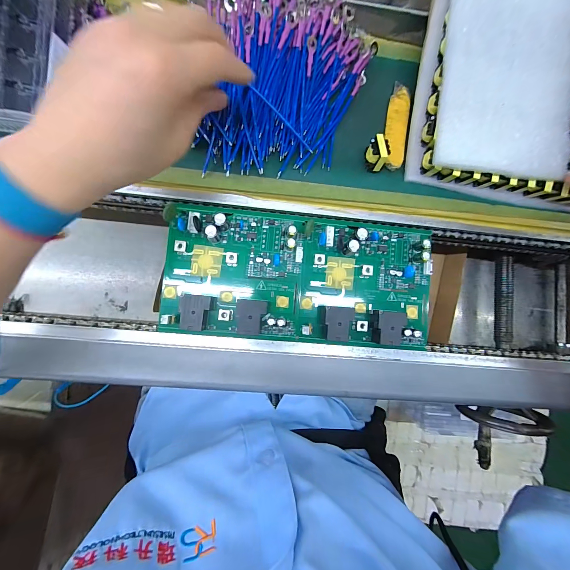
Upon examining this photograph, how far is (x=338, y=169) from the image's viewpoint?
0.27 metres

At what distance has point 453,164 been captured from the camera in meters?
0.24

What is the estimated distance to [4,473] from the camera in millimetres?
343

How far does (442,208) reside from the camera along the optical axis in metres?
0.28

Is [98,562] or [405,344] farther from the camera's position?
[405,344]

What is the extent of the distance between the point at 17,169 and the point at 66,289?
26.9cm

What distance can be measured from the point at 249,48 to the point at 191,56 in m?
0.14

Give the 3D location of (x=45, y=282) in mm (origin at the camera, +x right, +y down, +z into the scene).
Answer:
(-304, -3, 356)

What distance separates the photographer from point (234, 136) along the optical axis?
253 millimetres

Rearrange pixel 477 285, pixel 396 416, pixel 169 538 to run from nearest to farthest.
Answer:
pixel 169 538, pixel 477 285, pixel 396 416

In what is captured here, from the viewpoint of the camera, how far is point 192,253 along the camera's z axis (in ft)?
0.88

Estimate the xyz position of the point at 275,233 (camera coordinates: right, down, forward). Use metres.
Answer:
(-0.009, -0.051, 0.276)

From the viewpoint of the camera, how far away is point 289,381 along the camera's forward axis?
10.15 inches

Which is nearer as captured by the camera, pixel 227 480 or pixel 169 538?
pixel 169 538

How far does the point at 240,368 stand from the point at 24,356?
18.1cm

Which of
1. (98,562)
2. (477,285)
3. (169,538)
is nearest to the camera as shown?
(98,562)

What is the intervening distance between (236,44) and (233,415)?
37.6 centimetres

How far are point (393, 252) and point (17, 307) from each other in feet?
1.48

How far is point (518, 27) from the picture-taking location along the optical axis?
0.782 ft

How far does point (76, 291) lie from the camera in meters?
0.36

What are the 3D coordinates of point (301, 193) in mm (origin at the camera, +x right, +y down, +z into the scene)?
(16, -88, 269)

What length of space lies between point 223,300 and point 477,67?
11.81 inches

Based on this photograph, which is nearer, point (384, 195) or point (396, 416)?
point (384, 195)
